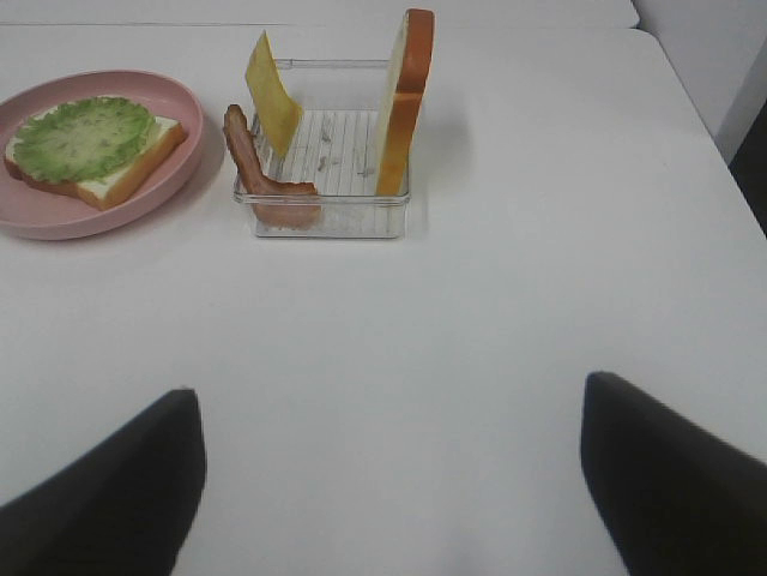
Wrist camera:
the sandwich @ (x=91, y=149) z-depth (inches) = 20.0
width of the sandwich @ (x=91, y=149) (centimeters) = 12.6
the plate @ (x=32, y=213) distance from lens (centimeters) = 49.3
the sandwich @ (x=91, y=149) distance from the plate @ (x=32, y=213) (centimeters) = 7.0
